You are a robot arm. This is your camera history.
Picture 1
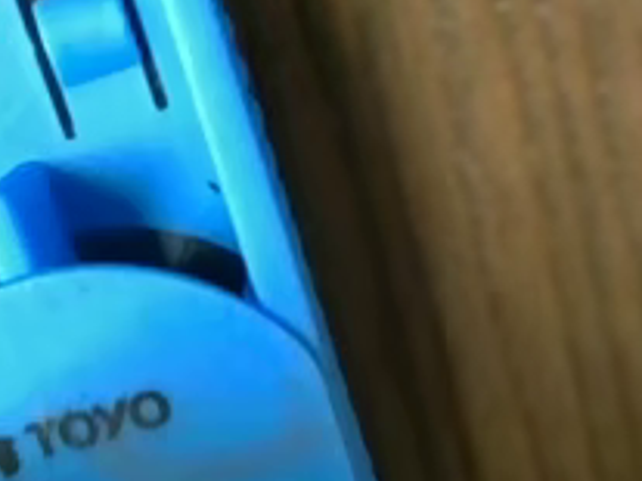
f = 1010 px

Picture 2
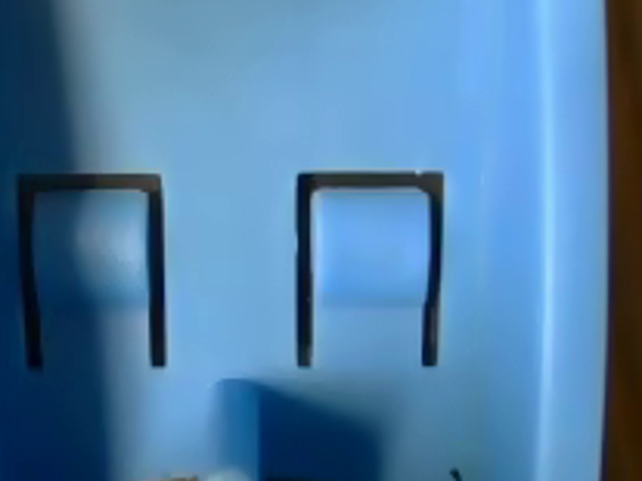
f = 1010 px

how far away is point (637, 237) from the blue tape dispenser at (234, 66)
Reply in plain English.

Close to 4.1 cm.

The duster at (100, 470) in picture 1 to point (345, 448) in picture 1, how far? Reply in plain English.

That's roughly 2.4 cm.

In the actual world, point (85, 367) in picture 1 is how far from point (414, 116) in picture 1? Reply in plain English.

About 4.8 cm.

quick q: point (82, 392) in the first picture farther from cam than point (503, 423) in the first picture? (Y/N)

N

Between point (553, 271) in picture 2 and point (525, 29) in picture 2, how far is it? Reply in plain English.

Straight line: 1.6 cm.

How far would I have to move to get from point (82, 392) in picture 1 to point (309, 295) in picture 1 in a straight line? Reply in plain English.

My estimate is 2.4 cm.

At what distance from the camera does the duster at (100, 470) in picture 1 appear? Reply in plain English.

9.6 cm, roughly.

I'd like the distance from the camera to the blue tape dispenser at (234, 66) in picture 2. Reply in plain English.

It's about 7.4 cm away.

